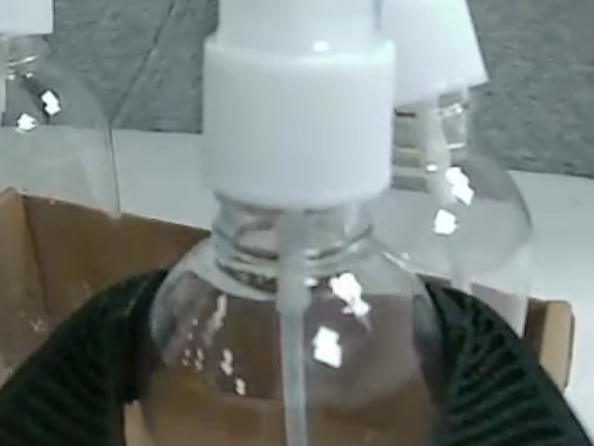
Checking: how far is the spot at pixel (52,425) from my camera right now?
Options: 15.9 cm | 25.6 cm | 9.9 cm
9.9 cm

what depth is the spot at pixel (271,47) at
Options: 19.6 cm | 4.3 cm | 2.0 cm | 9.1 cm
9.1 cm

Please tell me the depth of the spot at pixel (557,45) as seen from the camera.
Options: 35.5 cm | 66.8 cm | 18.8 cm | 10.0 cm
35.5 cm

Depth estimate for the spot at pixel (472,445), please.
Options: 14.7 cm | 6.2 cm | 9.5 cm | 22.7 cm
9.5 cm

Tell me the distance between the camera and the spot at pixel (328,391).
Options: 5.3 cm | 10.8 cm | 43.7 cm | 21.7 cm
10.8 cm

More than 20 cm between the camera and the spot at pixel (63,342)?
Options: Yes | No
No

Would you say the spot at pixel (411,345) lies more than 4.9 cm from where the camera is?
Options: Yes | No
Yes

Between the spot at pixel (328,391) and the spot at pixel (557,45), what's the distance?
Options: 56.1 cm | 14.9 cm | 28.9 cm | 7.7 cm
28.9 cm

